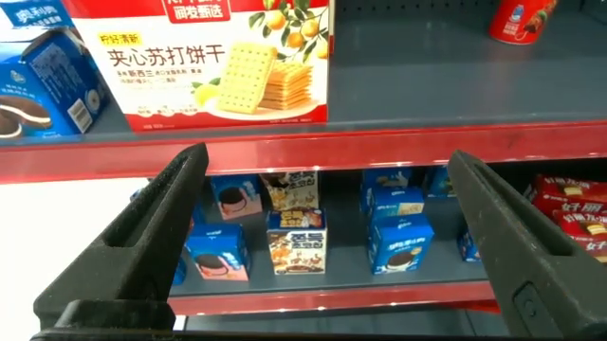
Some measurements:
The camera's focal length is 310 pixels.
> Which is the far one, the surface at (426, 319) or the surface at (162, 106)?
The surface at (426, 319) is further.
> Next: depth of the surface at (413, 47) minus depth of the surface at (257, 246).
That's about -25.6 cm.
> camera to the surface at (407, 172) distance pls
It's 70.1 cm away.
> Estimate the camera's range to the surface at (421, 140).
I'd say 31.7 cm.
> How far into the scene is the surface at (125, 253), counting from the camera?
The camera is 7.7 cm from the surface at (125, 253).
